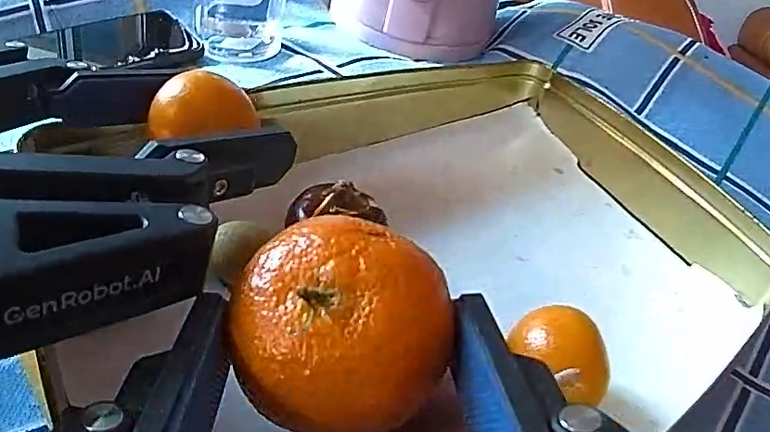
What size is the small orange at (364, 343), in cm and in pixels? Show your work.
Actual span ~ 4.3 cm
Edge pixels: (241, 275), (436, 384)
Span in pixels = sqrt((436 - 241)**2 + (384 - 275)**2) = 223 px
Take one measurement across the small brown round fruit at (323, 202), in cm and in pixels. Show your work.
Actual span ~ 3.3 cm
Edge pixels: (291, 203), (375, 202)
Span in pixels = sqrt((375 - 291)**2 + (203 - 202)**2) = 84 px
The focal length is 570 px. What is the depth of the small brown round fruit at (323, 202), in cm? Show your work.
Distance from the camera = focal length * actual span / span in pixels = 570 * 3.3 / 84 = 22.4 cm
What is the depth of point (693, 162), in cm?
33.8
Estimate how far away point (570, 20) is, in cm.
44.1
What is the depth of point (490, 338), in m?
0.10
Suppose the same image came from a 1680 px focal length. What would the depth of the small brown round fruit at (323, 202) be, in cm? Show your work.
Distance from the camera = focal length * actual span / span in pixels = 1680 * 3.3 / 84 = 66.0 cm
